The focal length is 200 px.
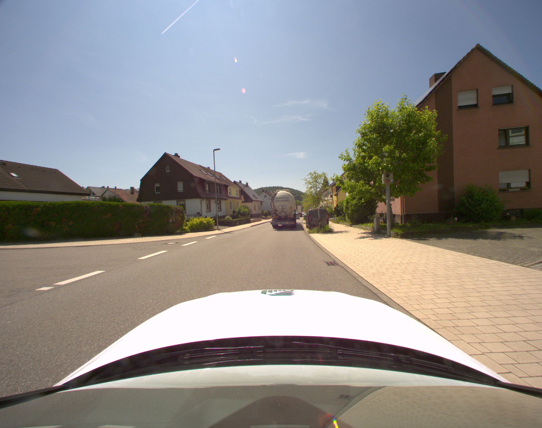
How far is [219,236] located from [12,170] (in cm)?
2880

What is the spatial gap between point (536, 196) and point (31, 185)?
45.8 metres

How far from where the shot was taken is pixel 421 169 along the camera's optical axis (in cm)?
1159

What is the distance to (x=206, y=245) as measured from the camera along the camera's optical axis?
10.6m

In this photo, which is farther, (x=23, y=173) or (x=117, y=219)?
(x=23, y=173)

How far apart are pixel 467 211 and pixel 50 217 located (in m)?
24.8

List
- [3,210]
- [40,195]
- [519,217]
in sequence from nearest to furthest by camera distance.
1. [3,210]
2. [519,217]
3. [40,195]

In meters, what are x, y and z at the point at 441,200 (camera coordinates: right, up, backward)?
(11.15, 0.79, -13.55)

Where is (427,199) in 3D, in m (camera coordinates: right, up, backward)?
(10.28, 0.87, -13.68)

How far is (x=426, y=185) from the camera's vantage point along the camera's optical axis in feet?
44.8

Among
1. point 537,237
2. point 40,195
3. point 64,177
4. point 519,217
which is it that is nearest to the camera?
point 537,237

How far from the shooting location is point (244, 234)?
52.9ft

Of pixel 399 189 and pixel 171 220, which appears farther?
pixel 171 220

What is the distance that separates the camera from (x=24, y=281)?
5012 mm

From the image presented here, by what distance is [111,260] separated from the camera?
23.8 ft

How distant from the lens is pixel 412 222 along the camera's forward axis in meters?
11.4

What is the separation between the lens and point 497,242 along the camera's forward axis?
285 inches

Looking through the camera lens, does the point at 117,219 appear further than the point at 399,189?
Yes

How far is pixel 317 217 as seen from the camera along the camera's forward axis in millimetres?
17265

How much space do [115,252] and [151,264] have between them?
383cm

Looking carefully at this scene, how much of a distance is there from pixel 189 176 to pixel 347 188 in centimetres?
2145

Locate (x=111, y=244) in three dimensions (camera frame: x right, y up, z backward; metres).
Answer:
(-9.06, -1.73, -11.22)

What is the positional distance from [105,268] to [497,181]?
2109 centimetres
